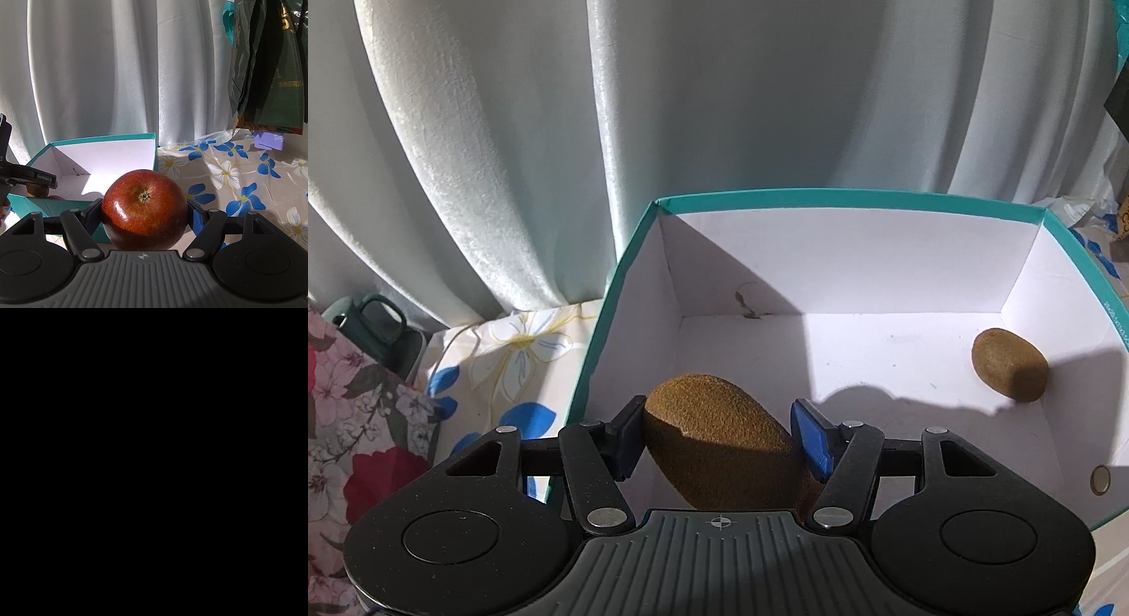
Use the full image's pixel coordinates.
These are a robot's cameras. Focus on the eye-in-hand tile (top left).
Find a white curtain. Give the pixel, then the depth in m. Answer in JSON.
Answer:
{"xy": [93, 71], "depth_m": 0.407}

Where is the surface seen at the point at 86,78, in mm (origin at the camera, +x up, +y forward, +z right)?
(201, 407, -174)

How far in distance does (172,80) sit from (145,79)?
0.07m

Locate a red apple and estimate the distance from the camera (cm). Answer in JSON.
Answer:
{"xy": [144, 208], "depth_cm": 10.2}

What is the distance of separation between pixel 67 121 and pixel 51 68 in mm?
158

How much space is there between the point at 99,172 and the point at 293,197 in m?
0.48

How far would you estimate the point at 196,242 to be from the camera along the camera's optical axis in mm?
63

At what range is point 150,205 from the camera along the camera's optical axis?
0.10 meters

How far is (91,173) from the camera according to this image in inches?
17.86

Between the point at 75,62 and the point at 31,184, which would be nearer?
the point at 31,184

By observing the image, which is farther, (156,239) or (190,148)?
(190,148)

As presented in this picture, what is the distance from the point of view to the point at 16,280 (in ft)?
0.10

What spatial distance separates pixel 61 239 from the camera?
259 millimetres

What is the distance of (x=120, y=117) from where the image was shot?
1.623 feet

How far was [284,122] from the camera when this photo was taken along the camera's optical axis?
0.27 meters

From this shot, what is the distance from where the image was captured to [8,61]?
0.30 m

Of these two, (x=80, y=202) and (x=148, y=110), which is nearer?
(x=80, y=202)

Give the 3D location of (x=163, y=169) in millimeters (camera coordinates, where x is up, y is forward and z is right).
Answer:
(-38, 448, 25)

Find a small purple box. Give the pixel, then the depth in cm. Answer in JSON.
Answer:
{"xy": [268, 142], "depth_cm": 35.9}

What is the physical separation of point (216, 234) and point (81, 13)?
19.86 inches
